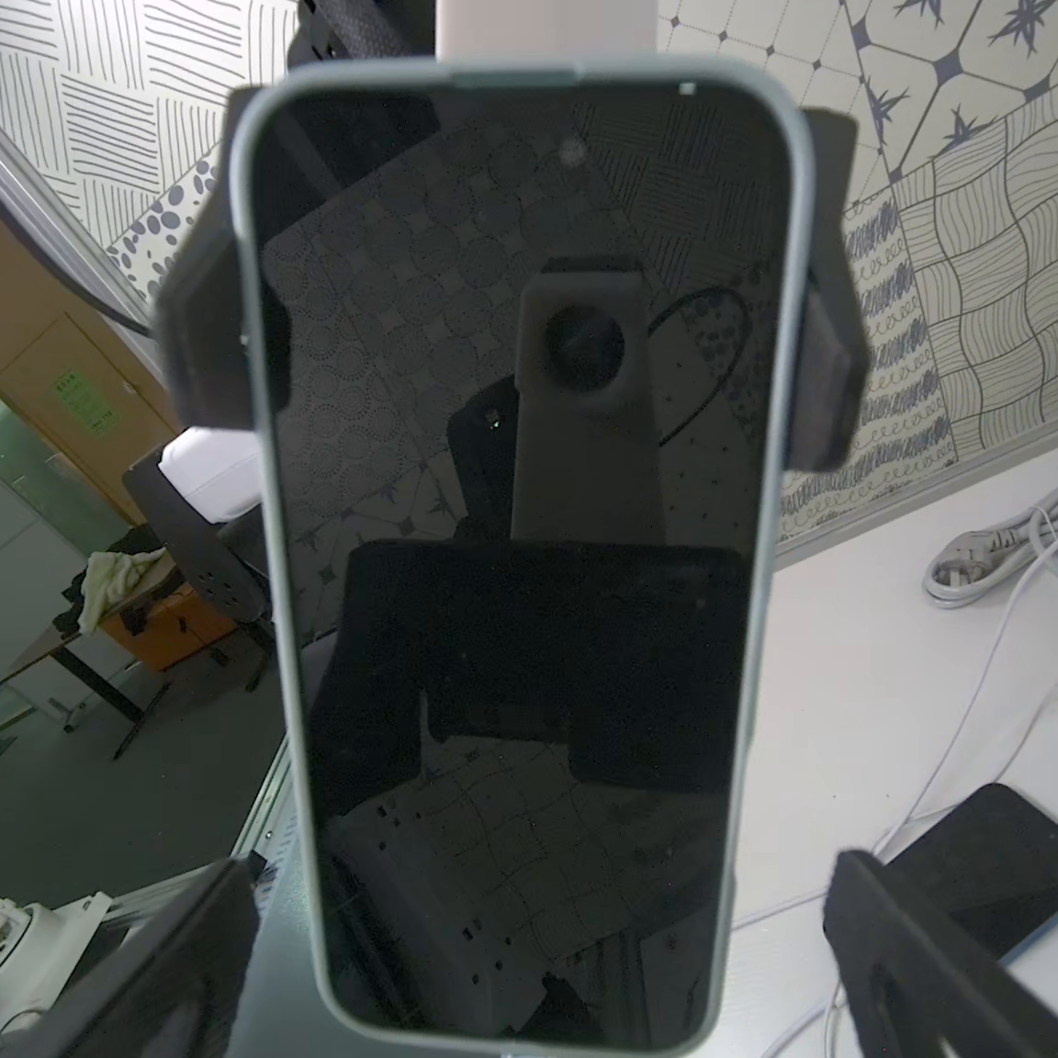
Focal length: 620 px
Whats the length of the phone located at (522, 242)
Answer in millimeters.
Somewhere around 147 millimetres.
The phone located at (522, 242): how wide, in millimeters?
76 millimetres, roughly.
